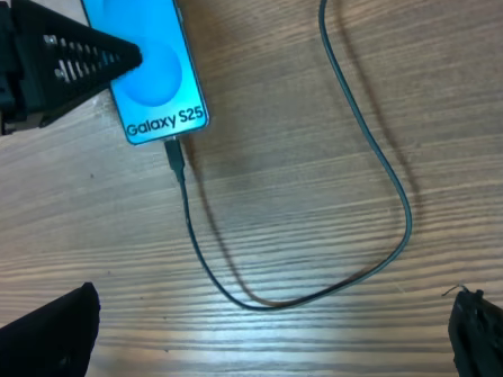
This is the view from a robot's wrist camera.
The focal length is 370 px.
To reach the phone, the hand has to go left.
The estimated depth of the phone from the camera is 27 cm.
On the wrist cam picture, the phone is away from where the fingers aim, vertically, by 7 cm up.
